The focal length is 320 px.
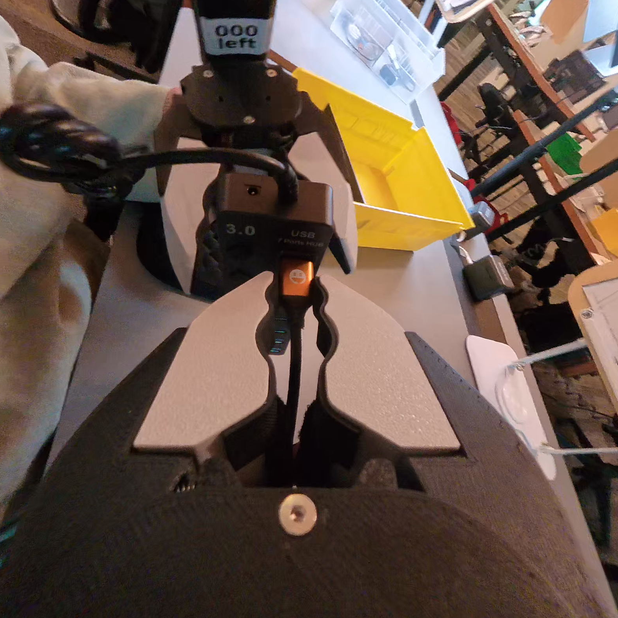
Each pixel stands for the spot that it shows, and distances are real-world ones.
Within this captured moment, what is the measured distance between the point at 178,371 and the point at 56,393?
19.7 centimetres

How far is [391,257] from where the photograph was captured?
532 mm

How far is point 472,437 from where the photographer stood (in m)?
0.068

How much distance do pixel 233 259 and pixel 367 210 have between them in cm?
27.0

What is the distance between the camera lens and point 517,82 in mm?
2015

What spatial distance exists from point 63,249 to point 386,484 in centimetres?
30.2

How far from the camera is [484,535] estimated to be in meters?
0.051

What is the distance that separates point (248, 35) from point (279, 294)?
159 millimetres

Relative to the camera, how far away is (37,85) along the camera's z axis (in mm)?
221

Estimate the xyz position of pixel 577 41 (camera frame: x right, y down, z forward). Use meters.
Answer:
(2.618, -2.623, 3.085)

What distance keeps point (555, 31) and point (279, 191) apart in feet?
10.053

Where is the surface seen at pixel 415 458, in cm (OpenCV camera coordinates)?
(2.1, 2.9, 6.4)

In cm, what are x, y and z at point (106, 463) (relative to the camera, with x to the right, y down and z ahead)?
(-3.9, 2.9, 6.0)

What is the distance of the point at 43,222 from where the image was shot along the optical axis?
0.619ft

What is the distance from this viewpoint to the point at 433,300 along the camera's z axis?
1.815 feet

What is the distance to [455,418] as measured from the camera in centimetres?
7.2

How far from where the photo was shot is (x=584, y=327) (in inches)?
18.43

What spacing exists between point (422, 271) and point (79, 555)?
0.585m
